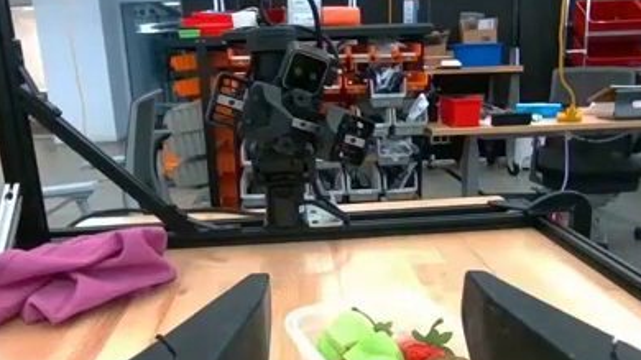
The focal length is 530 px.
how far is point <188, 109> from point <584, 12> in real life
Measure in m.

3.19 m.

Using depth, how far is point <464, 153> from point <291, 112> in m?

2.25 m.

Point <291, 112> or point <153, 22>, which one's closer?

Point <291, 112>.

